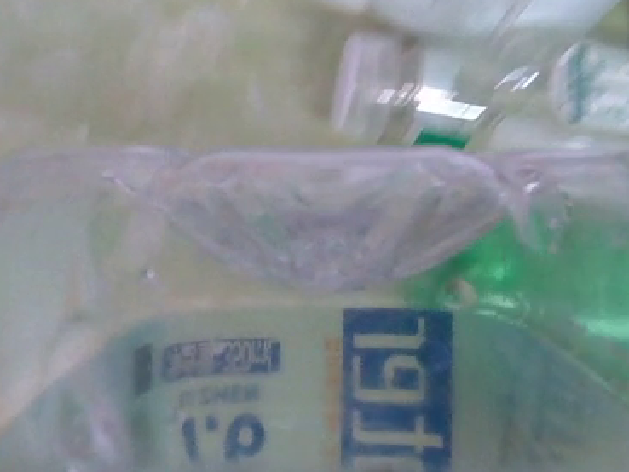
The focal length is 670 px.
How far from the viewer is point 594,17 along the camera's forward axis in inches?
10.10

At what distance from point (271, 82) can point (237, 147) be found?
0.111 feet

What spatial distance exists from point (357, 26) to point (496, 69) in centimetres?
7.8

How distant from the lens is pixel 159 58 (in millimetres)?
272

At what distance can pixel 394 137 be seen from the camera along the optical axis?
9.80 inches

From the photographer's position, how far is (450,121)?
0.786ft

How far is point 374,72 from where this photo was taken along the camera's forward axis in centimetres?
23.7

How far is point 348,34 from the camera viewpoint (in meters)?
0.291

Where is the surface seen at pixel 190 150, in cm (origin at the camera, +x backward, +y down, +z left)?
(-25.9, -3.3, 4.8)

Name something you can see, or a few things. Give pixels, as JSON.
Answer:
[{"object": "clear blue-labelled bottle", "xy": [333, 404]}]

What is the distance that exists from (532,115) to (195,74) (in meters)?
0.134

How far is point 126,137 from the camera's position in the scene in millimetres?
259

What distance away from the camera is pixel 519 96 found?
0.772 ft

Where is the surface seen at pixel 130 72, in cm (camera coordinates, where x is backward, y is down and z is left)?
(-26.7, -6.6, 7.4)
